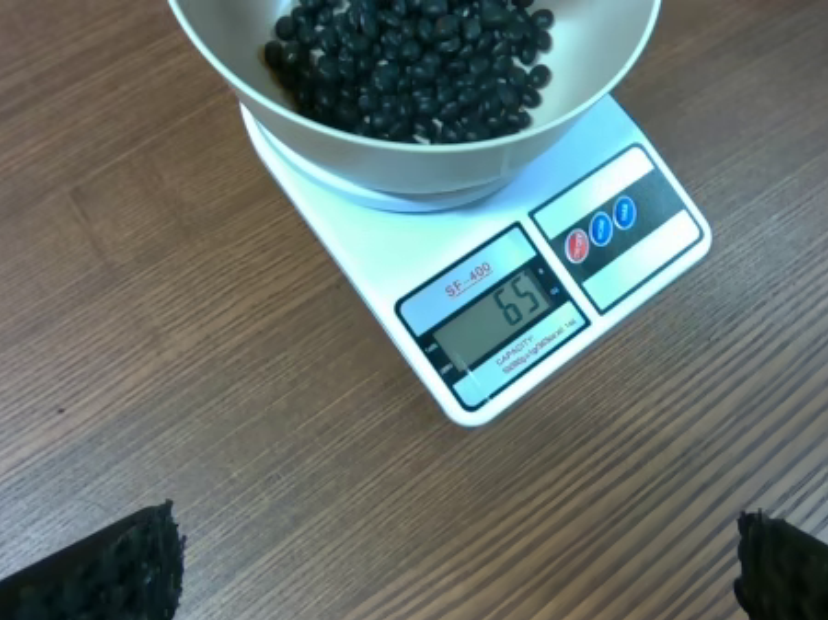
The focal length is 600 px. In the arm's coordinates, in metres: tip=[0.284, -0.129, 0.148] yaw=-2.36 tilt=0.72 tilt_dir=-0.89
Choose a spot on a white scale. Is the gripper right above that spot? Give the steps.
White scale: pixel (501, 278)
Going straight down, the gripper lands at: (437, 511)
Error right in the image ~ 0.024 m
Error up in the image ~ 0.097 m
Image right, in the arm's axes = (cos(yaw), sin(yaw)) = (cos(-2.36), sin(-2.36)) = (-0.710, -0.704)
Image up, in the arm's axes = (-sin(yaw), cos(yaw)) = (0.704, -0.710)
Move = error right * image right + error up * image up = 0.024 * (-0.710, -0.704) + 0.097 * (0.704, -0.710) = (0.051, -0.086) m
Goal = tip + move = (0.284, -0.129) + (0.051, -0.086) = (0.335, -0.215) m
Length of the move = sqrt(0.051**2 + (-0.086)**2) = 0.100 m
Lined up (within 0.02 m)? 0.100 >= 0.02, so no
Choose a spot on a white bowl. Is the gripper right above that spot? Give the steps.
White bowl: pixel (604, 28)
Going straight down, the gripper lands at: (437, 511)
Error right in the image ~ 0.057 m
Error up in the image ~ 0.181 m
Image right, in the arm's axes = (cos(yaw), sin(yaw)) = (cos(-2.36), sin(-2.36)) = (-0.710, -0.704)
Image up, in the arm's axes = (-sin(yaw), cos(yaw)) = (0.704, -0.710)
Move = error right * image right + error up * image up = 0.057 * (-0.710, -0.704) + 0.181 * (0.704, -0.710) = (0.087, -0.169) m
Goal = tip + move = (0.284, -0.129) + (0.087, -0.169) = (0.371, -0.298) m
Length of the move = sqrt(0.087**2 + (-0.169)**2) = 0.190 m
Lined up (within 0.02 m)? 0.190 >= 0.02, so no
